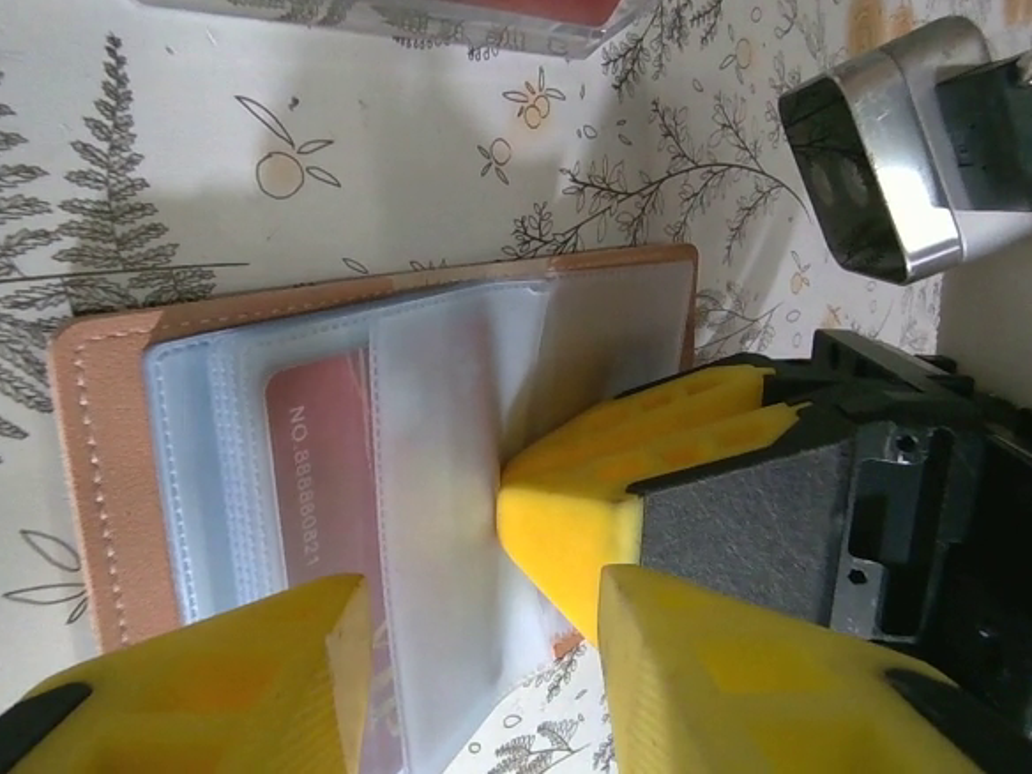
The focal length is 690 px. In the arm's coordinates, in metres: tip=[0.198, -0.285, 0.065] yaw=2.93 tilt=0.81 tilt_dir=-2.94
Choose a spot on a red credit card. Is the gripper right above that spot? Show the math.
Red credit card: pixel (318, 412)
Where the gripper would land: (340, 526)
Offset right in the picture ≈ -0.004 m
Offset up in the picture ≈ 0.022 m
Picture right, in the arm's axes = (cos(yaw), sin(yaw)) = (cos(2.93), sin(2.93)) = (-0.978, 0.210)
Picture up, in the arm's axes = (-sin(yaw), cos(yaw)) = (-0.210, -0.978)
Move = offset right · picture right + offset up · picture up = -0.004 · (-0.978, 0.210) + 0.022 · (-0.210, -0.978) = (-0.001, -0.022) m
Target = tip + move = (0.198, -0.285) + (-0.001, -0.022) = (0.197, -0.307) m
Distance to move = √((-0.001)² + (-0.022)²) = 0.022 m
Lined up (within 0.02 m)? 0.022 ≥ 0.02, so no
